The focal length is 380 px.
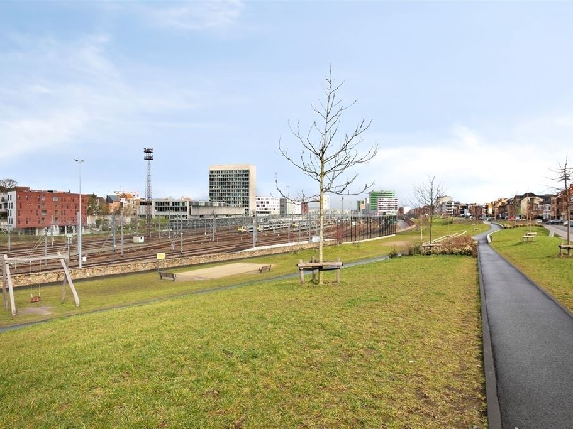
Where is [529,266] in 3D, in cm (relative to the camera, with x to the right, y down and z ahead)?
(1383, 299, 2137)

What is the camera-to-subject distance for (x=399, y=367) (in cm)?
662

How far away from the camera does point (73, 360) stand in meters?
7.74

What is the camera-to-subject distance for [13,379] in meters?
7.09

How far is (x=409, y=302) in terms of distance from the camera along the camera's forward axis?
1189 centimetres

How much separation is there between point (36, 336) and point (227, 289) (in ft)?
34.6

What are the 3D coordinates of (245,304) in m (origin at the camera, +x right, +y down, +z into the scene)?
(-1.33, 2.96, 12.29)

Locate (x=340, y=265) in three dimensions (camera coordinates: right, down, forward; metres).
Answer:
(2.16, 2.05, 15.02)

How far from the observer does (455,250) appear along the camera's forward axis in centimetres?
3070

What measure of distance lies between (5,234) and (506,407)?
8432 centimetres

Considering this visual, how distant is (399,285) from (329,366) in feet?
30.7

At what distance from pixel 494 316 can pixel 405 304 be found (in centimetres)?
242

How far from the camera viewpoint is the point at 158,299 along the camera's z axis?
2027cm

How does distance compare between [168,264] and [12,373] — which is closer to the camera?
[12,373]

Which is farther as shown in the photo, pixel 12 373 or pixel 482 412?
pixel 12 373

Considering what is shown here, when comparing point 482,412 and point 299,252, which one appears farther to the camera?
point 299,252

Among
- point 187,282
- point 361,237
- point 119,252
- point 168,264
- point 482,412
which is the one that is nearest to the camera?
point 482,412

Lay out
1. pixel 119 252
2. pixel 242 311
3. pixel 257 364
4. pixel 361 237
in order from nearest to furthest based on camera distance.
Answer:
pixel 257 364, pixel 242 311, pixel 119 252, pixel 361 237

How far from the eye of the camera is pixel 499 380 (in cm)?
628

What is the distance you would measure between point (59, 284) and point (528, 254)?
36.9 metres

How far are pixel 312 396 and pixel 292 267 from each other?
1148 inches

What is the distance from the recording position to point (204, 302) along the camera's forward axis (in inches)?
543

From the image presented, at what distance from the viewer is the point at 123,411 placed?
5.43 meters
